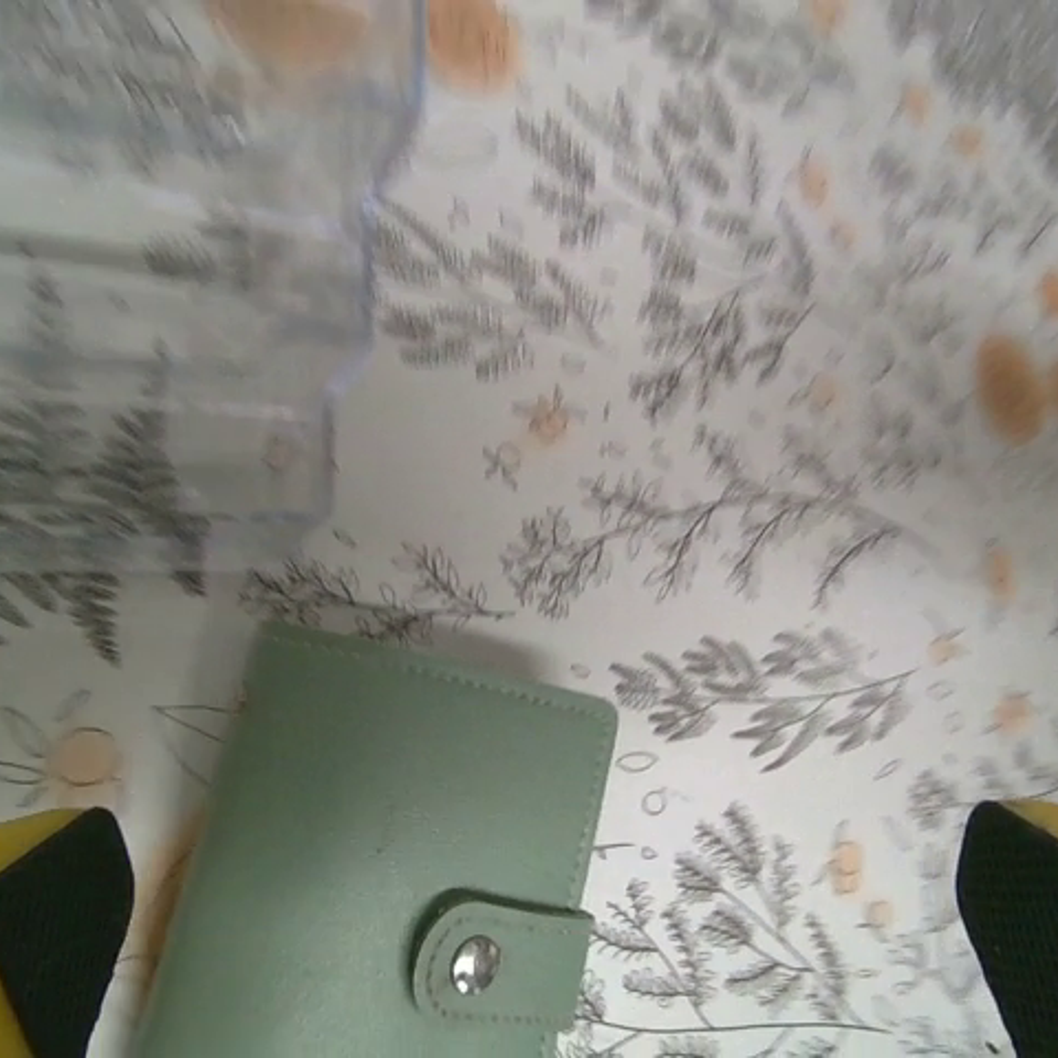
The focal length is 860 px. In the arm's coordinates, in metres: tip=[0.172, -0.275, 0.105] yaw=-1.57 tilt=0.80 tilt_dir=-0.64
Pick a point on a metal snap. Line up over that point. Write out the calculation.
Metal snap: at (470, 964)
Spot straight below the gripper: (333, 777)
Offset right in the picture ≈ 0.024 m
Offset up in the picture ≈ -0.034 m
Picture right, in the arm's axes = (cos(yaw), sin(yaw)) = (cos(-1.57), sin(-1.57)) = (0.001, -1.000)
Picture up, in the arm's axes = (-sin(yaw), cos(yaw)) = (1.000, 0.001)
Move = offset right × picture right + offset up × picture up = 0.024 × (0.001, -1.000) + (-0.034) × (1.000, 0.001) = (-0.034, -0.024) m
Target = tip + move = (0.172, -0.275) + (-0.034, -0.024) = (0.138, -0.299) m
Distance to move = √((-0.034)² + (-0.024)²) = 0.042 m
Lined up to begin with (within 0.02 m)? 0.042 ≥ 0.02, so no
